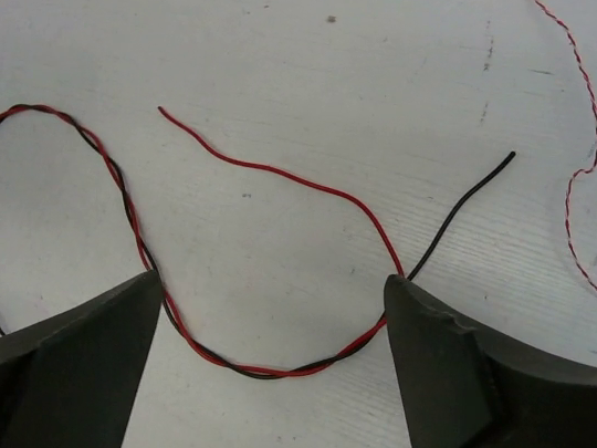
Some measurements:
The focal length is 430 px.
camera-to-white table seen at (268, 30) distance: 33 cm
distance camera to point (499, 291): 26 cm
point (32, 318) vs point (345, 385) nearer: point (345, 385)
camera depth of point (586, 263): 24 cm
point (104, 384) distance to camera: 10 cm
